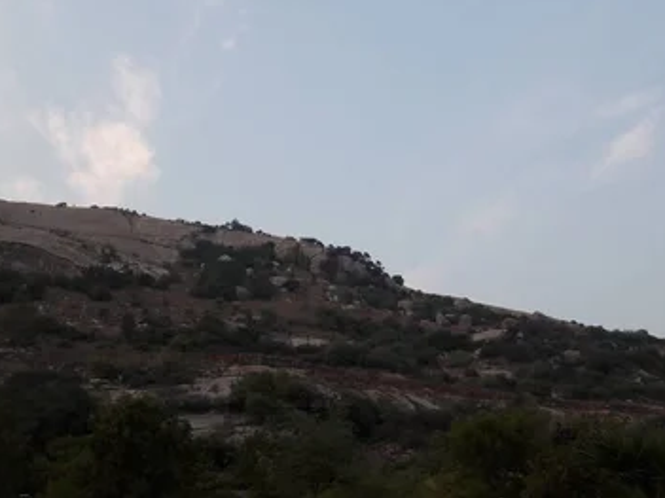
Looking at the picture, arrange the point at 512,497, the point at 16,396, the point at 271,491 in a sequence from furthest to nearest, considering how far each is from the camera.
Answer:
the point at 16,396, the point at 512,497, the point at 271,491

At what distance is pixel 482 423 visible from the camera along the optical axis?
3225 centimetres

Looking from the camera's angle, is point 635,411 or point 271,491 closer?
point 271,491

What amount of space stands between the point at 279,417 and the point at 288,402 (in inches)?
199

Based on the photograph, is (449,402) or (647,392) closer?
(449,402)

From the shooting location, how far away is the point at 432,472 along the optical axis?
125 ft

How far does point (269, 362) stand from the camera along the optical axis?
63046 millimetres

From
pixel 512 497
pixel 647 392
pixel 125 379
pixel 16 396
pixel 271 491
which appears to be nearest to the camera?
pixel 271 491

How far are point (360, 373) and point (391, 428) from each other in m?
12.3

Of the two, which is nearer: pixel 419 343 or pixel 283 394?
pixel 283 394

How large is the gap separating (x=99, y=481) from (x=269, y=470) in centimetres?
390

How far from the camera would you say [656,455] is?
1724 centimetres

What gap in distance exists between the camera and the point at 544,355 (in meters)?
78.7

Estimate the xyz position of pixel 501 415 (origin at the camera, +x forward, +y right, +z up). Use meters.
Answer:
(33.13, 5.20, -5.14)

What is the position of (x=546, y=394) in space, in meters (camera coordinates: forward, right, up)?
(64.46, 12.83, -8.75)

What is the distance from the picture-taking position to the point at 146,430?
2430cm

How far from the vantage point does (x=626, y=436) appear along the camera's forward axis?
17.8 meters

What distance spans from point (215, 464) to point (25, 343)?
1109 inches

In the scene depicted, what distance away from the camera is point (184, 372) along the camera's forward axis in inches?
2201

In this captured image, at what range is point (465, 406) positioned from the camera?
55.5 metres

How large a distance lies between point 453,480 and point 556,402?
28983mm

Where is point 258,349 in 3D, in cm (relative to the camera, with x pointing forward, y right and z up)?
(6977, -478, -651)

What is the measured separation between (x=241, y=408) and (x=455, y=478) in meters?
18.5
